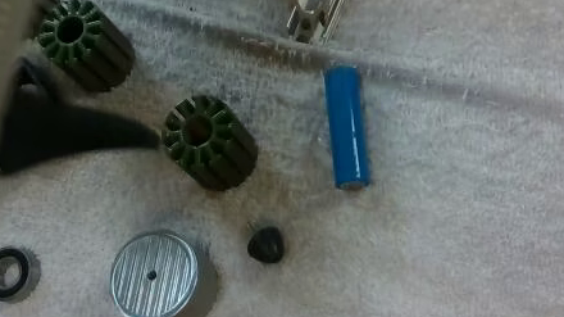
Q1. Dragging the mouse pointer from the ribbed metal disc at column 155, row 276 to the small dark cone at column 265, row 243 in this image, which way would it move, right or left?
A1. right

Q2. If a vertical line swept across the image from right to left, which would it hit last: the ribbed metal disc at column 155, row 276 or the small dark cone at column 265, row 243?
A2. the ribbed metal disc

